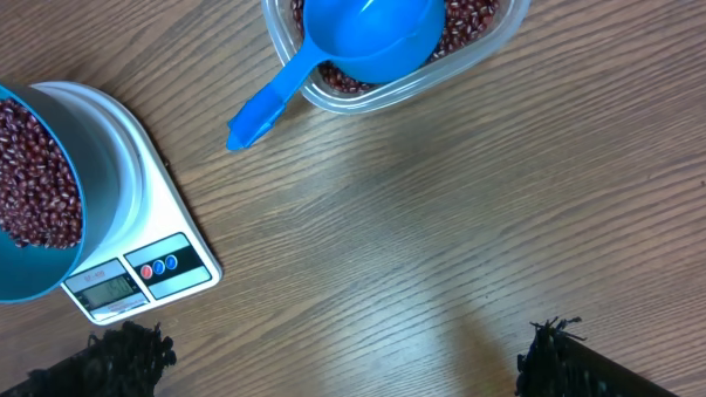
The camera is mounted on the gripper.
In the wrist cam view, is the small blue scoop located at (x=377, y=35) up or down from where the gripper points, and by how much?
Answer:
71 mm up
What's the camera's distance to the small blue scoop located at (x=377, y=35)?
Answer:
roughly 234 mm
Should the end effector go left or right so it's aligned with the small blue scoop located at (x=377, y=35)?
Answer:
right
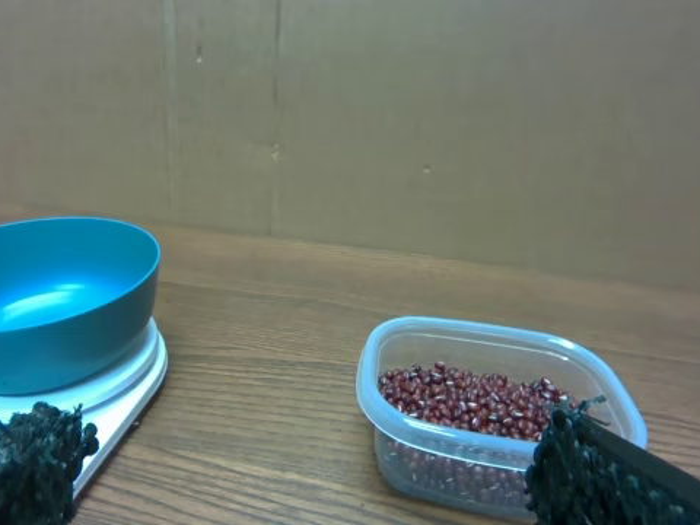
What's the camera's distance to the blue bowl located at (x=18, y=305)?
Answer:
roughly 375 mm
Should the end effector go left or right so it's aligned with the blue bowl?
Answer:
left
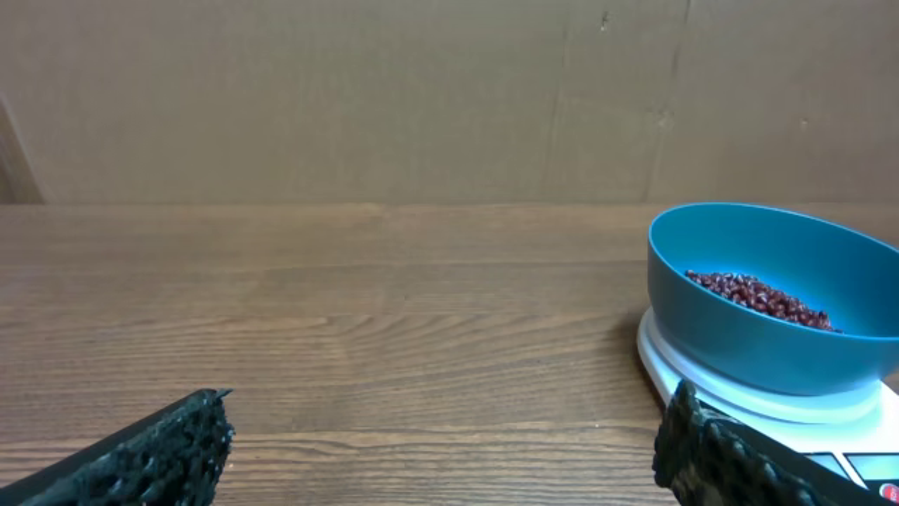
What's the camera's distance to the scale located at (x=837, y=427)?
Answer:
roughly 273 mm
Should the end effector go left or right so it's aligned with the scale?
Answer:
right
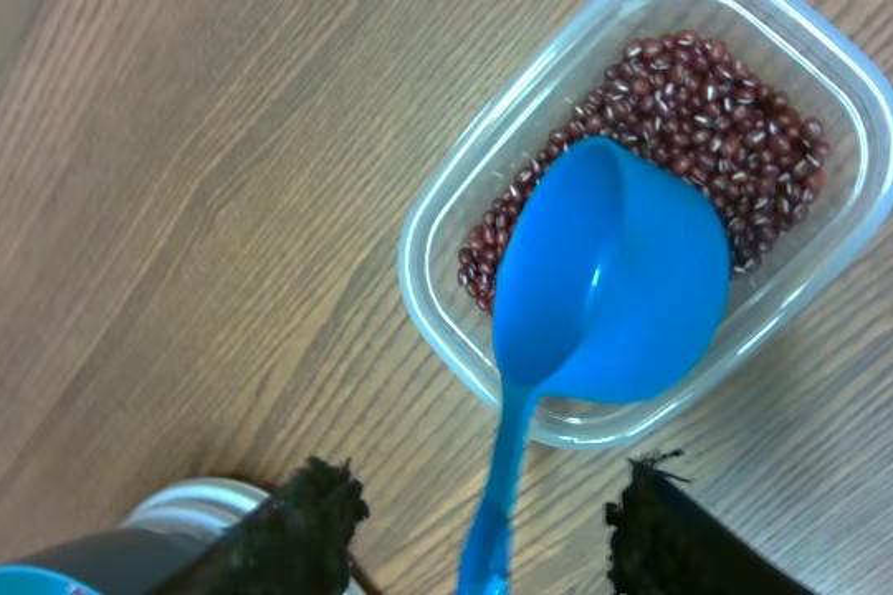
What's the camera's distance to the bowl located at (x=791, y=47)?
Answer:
roughly 164 mm
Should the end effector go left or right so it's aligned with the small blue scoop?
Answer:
right
